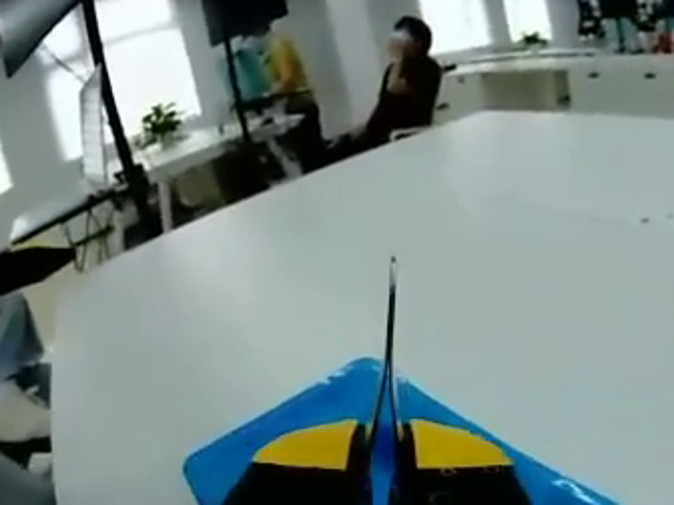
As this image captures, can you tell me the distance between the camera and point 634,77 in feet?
5.933

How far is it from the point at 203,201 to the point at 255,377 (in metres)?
2.663

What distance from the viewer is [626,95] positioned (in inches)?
74.95

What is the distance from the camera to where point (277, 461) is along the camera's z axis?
0.081m

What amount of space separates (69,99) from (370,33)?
9.812 feet

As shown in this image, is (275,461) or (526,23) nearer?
(275,461)

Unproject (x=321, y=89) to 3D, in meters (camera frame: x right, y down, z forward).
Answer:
(-0.191, -1.800, 4.447)

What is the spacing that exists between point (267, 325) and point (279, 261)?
139mm

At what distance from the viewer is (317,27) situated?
4246 millimetres

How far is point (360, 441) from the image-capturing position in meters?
0.091

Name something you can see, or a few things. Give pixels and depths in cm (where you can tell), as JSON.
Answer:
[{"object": "tweezers", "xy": [392, 347]}, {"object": "container", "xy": [554, 485], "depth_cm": 13.0}]

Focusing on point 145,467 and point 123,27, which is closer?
point 145,467

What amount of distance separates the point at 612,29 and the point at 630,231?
519.1 cm

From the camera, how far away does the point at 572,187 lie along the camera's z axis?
0.501 meters

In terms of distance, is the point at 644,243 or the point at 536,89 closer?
the point at 644,243

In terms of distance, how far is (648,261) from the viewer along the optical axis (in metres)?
0.311

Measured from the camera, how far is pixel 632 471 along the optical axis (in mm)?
158

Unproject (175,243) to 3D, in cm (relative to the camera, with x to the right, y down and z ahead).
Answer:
(-27.9, -1.1, 69.5)
